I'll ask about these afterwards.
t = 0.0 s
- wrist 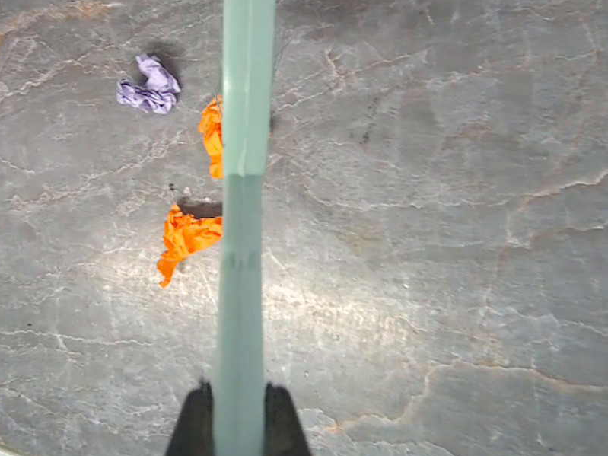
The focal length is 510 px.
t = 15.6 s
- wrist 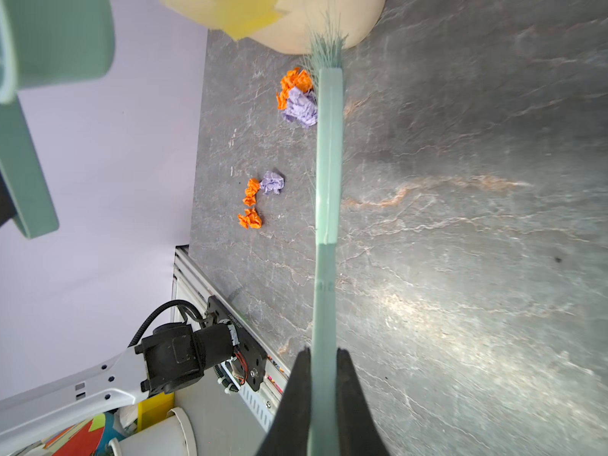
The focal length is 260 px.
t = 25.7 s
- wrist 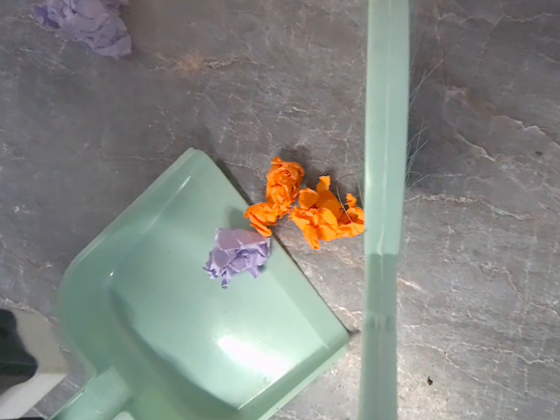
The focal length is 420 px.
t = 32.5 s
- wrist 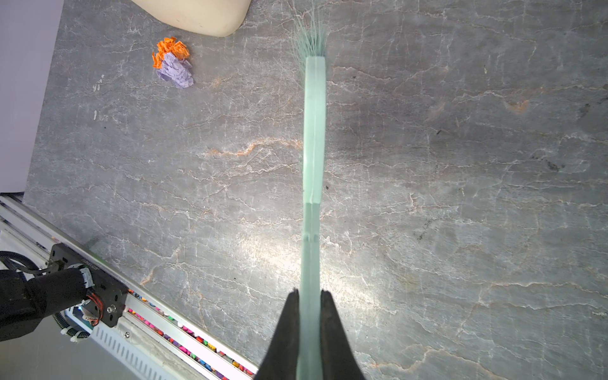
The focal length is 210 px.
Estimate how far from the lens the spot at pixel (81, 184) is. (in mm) About 411 mm.
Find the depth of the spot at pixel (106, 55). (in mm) About 395 mm.
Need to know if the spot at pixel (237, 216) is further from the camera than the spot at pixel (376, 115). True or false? True.
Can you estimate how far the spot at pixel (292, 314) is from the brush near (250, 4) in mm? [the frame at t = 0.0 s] About 232 mm.
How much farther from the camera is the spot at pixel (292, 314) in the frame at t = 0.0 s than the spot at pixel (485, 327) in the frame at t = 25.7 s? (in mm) 96 mm.
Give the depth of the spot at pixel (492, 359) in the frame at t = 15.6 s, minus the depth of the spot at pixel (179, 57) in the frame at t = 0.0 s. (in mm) -83 mm.
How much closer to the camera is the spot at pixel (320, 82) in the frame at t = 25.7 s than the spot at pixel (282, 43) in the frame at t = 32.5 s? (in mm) 59 mm.
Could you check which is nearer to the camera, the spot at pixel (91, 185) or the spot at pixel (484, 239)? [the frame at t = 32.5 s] The spot at pixel (484, 239).
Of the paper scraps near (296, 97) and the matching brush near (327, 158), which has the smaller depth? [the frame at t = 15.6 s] The matching brush.
